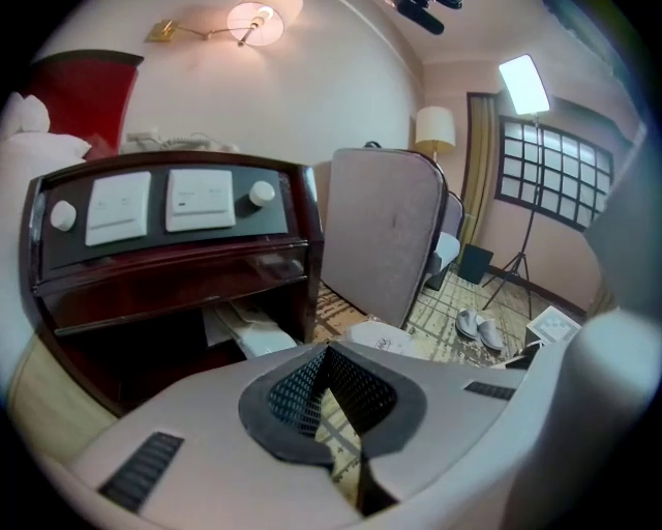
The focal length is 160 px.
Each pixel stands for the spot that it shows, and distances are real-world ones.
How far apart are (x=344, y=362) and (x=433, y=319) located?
2.624ft

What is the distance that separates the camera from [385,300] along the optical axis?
0.554 meters

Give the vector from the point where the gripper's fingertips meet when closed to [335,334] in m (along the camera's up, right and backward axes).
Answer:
(-0.212, 0.021, -0.423)

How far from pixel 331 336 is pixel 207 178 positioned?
1.807 feet

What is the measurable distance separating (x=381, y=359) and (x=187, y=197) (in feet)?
0.830

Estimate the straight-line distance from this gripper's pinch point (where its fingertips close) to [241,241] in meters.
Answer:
0.176

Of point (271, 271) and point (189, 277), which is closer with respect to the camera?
point (189, 277)

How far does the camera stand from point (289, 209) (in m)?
0.256

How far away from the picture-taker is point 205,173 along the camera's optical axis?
16.8 cm

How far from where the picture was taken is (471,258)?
114.6 centimetres

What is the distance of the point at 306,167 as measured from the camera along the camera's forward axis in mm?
273

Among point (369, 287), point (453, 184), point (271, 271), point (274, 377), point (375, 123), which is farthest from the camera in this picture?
point (453, 184)

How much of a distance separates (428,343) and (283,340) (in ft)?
1.806

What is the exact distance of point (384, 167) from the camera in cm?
47.4

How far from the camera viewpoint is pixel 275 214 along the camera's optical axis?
23.9cm

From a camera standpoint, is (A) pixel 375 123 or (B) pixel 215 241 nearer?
(B) pixel 215 241

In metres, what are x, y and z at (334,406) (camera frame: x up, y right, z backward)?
(-0.354, 0.017, -0.301)

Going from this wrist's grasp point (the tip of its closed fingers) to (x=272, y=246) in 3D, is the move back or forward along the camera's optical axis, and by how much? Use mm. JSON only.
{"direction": "forward", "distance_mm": 119}

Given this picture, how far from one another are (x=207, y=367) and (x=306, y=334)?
0.760ft

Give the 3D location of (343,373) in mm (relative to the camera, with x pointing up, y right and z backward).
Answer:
(-65, 9, -79)

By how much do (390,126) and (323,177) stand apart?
92.7 cm

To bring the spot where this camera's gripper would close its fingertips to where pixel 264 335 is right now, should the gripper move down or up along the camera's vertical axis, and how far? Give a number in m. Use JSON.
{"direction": "down", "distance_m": 0.109}

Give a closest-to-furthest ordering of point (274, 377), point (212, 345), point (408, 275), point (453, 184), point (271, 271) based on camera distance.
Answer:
point (274, 377), point (271, 271), point (212, 345), point (408, 275), point (453, 184)

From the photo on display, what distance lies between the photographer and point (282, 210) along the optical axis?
0.248 metres

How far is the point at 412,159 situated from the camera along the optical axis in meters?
0.395

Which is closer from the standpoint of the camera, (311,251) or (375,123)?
(311,251)

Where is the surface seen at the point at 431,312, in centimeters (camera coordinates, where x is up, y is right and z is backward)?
(-26.5, 53.9, -70.6)
